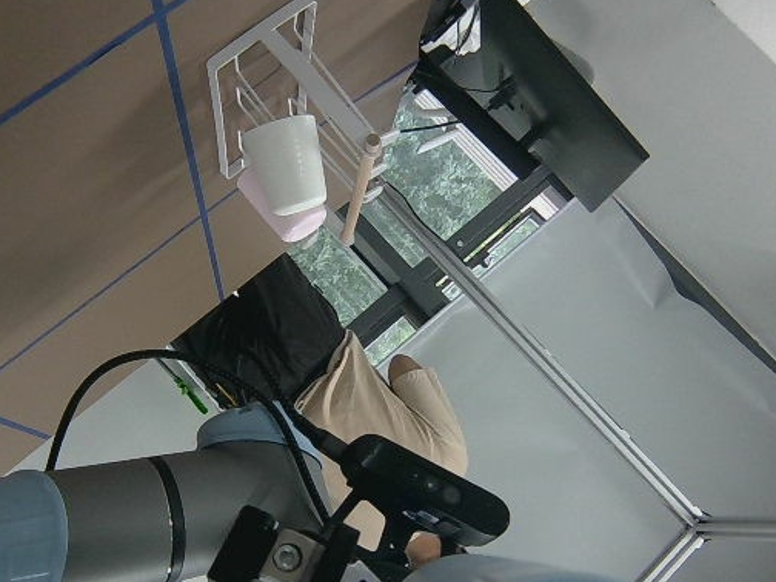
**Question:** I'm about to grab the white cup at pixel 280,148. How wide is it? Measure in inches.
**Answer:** Approximately 2.5 inches

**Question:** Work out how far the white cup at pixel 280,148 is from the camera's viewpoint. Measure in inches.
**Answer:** Approximately 26.8 inches

